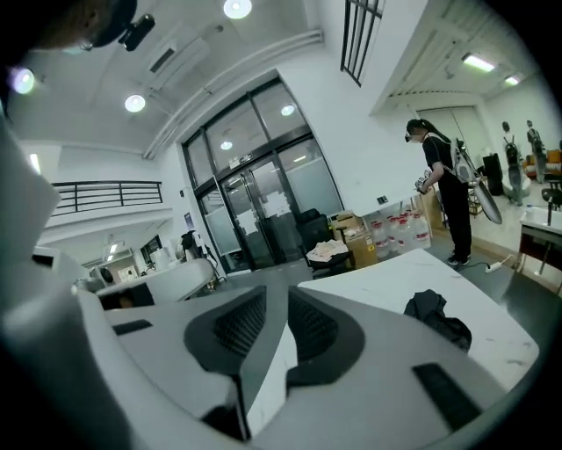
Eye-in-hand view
How far from the surface at <234, 198> is the surface at <177, 246>? Tell me briefly. Looks like 230 cm.
Which is nearer to the camera, would you say: the surface at <346, 221> or the surface at <234, 198>? Tell me briefly. The surface at <346, 221> is closest.
From the camera's viewpoint, is the surface at <329, 162> closer in than the surface at <177, 246>? Yes
Let me know whether the surface at <268, 227> is farther from the camera than 400 cm. No
need distance the surface at <268, 227> to the surface at <327, 110>
Tell me briefly. The distance is about 286 cm.
Would the surface at <327, 110> be more than 400 cm from the camera in this shot? No
